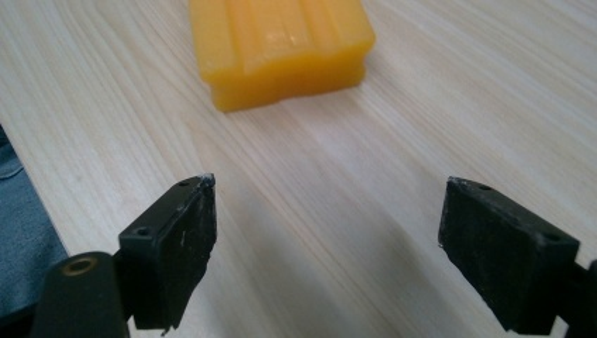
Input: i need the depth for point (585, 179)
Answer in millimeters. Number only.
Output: 133
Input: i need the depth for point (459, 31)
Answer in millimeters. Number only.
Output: 160
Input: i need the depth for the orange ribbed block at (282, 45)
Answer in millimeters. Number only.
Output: 121
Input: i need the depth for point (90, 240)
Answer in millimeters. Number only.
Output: 126
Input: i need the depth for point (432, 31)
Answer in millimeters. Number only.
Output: 161
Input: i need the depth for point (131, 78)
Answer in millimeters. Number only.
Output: 155
